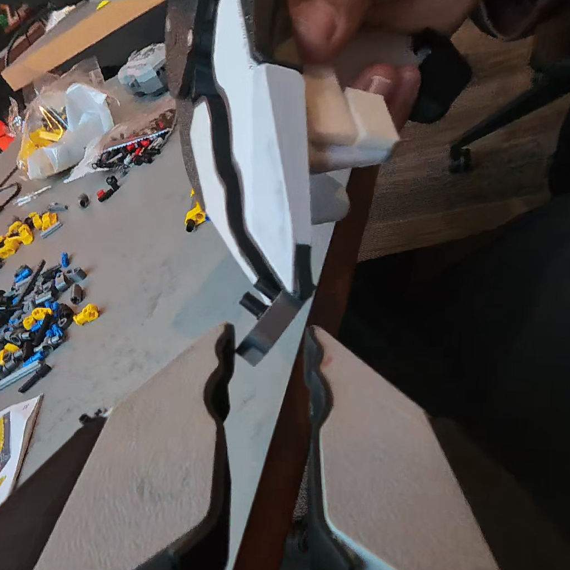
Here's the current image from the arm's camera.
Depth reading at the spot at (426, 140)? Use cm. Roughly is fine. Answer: 155 cm
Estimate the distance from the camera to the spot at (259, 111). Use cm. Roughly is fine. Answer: 14 cm
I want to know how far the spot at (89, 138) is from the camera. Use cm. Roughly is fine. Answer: 56 cm
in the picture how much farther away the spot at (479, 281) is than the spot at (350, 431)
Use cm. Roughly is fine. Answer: 21 cm
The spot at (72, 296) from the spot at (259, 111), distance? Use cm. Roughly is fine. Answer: 23 cm
